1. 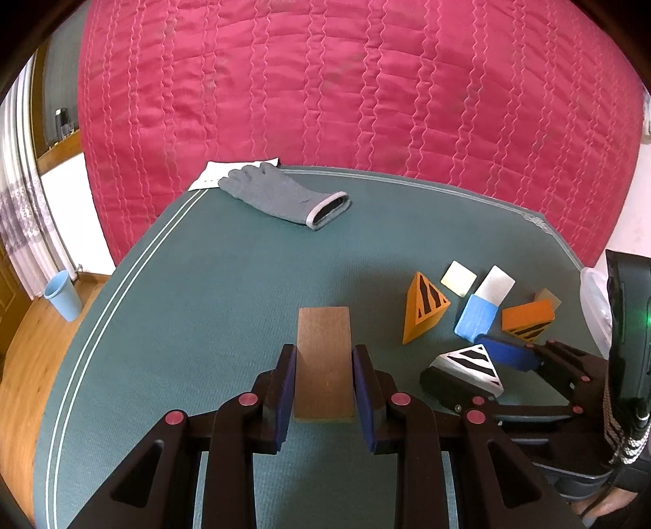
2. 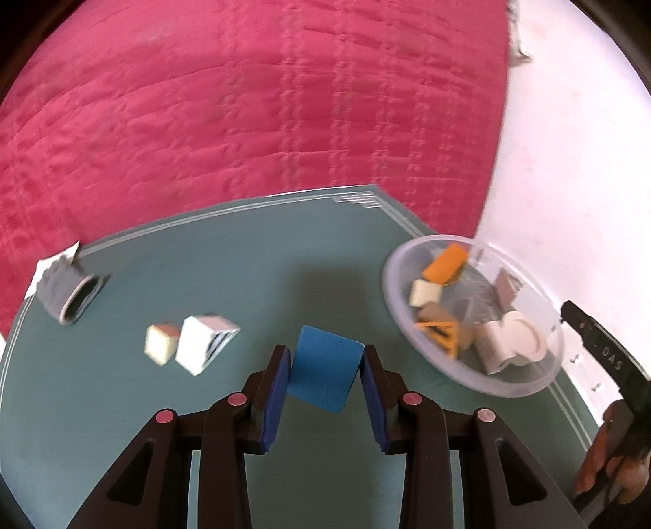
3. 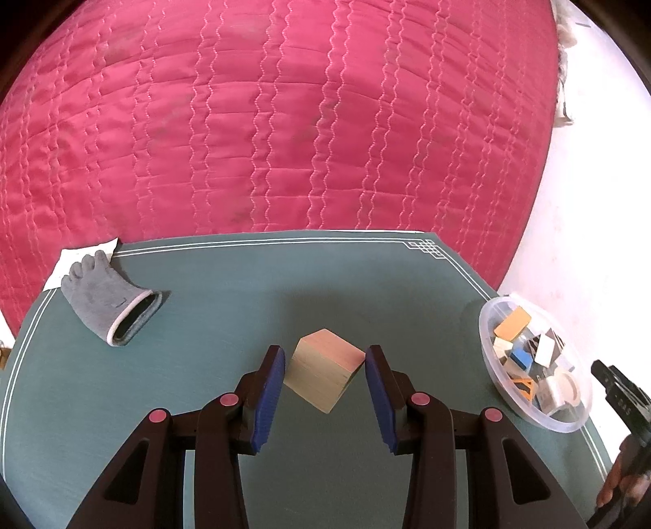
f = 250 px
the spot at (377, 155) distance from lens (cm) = 40.1
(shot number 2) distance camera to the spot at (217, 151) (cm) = 36.1
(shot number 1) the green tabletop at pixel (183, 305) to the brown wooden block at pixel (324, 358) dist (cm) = 15.1
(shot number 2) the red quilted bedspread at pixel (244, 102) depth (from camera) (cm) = 32.2
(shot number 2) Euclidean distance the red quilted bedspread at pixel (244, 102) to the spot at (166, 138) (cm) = 14.7
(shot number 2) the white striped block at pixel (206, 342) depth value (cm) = 18.2
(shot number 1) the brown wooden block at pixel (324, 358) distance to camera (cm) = 11.4
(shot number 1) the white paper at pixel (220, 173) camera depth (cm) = 38.4
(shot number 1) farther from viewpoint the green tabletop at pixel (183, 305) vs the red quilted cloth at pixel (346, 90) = red quilted cloth
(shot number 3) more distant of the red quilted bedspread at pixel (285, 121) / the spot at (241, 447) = red quilted bedspread at pixel (285, 121)
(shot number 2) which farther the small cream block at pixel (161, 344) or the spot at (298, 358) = small cream block at pixel (161, 344)
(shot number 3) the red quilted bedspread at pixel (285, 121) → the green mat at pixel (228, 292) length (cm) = 26.9
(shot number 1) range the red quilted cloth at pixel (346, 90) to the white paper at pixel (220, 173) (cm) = 26.9
